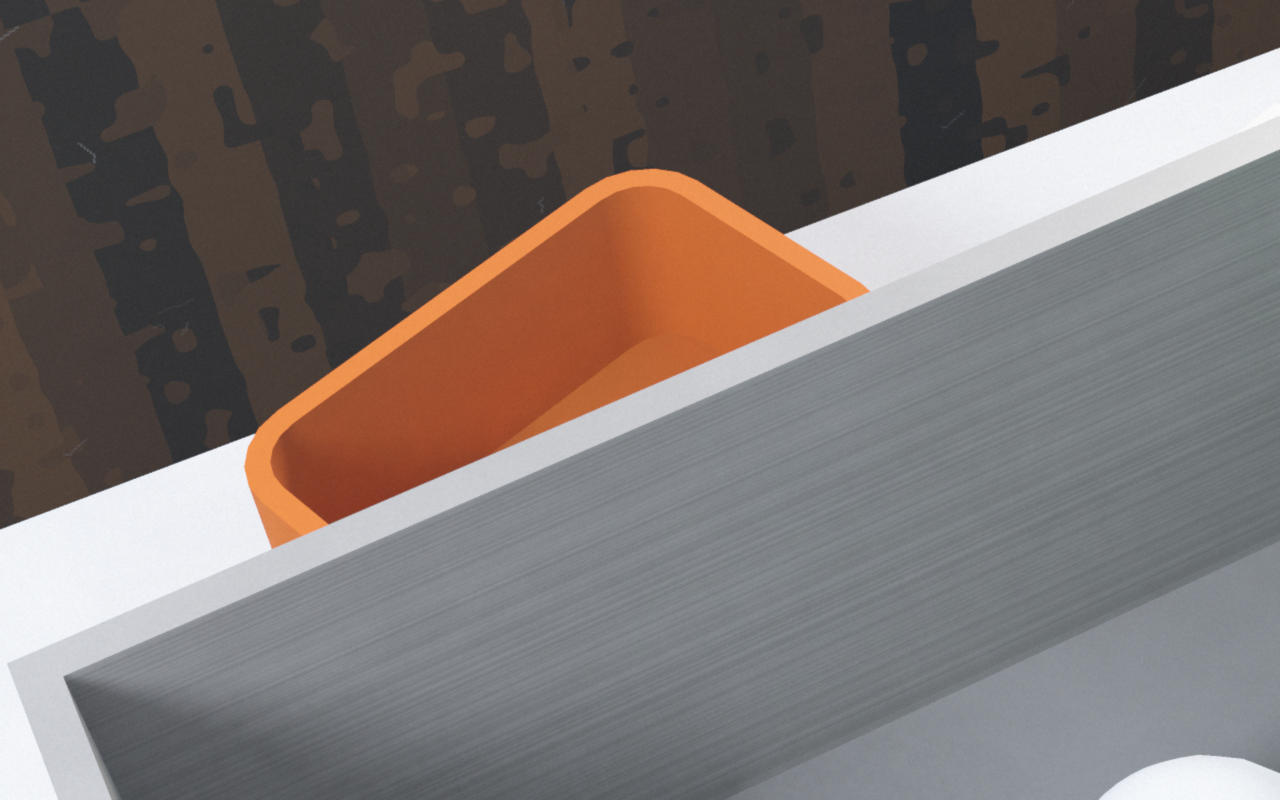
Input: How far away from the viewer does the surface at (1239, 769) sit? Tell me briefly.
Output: The camera depth at the surface at (1239, 769) is 50.0 cm.
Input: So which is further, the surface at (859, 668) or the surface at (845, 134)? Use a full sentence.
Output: Of the pair the surface at (859, 668) and the surface at (845, 134), the one farther out is the surface at (845, 134).
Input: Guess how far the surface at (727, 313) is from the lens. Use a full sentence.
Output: Looking through the camera, the surface at (727, 313) is about 64.8 cm away.
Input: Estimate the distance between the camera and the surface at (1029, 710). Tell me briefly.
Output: The surface at (1029, 710) is at a depth of 57.8 cm.
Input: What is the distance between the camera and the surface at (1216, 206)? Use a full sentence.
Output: From where the picture was taken, the surface at (1216, 206) is about 51.8 cm away.
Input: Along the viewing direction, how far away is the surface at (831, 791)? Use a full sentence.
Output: In this image, the depth of the surface at (831, 791) is roughly 57.1 cm.
